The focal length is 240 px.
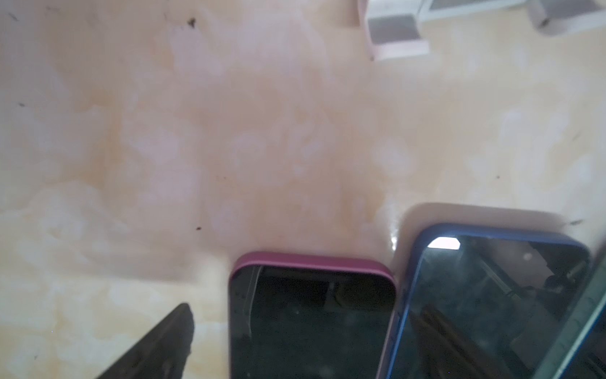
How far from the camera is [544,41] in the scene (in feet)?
0.274

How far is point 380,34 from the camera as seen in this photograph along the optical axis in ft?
0.220

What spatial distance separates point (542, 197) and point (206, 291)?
0.498ft

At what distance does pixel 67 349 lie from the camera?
0.412 ft

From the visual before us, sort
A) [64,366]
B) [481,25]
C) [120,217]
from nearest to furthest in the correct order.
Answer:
[481,25] → [120,217] → [64,366]

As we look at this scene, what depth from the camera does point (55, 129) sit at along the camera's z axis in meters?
0.092

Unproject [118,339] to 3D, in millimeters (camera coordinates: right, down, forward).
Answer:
(-92, 69, 124)

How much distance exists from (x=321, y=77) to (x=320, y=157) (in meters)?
0.027

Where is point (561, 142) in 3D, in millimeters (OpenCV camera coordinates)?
(101, -17, 95)

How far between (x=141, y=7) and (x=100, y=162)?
5.6 cm

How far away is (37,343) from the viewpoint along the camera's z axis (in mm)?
124

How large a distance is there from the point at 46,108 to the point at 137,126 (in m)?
0.033

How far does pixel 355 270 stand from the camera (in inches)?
4.18

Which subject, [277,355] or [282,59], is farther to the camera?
[277,355]

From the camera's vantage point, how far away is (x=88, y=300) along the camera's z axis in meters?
0.116

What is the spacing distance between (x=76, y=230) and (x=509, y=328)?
0.199 metres

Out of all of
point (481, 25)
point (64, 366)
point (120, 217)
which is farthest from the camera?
point (64, 366)

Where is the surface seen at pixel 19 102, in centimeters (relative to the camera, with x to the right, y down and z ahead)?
(-10.5, -3.0, 8.9)

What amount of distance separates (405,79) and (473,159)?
0.041m

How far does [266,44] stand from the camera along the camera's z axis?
0.083m

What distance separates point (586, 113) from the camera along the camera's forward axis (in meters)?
0.091

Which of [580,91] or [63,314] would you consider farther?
[63,314]
